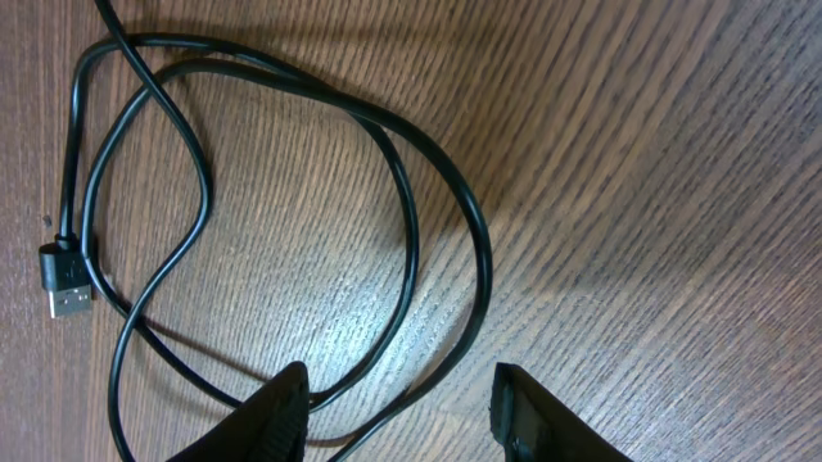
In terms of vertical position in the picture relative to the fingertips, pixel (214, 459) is further down.
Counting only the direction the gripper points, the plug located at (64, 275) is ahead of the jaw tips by 0.056 meters.
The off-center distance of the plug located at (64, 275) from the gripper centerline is 0.124 meters to the left.
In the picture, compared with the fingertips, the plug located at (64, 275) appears higher.
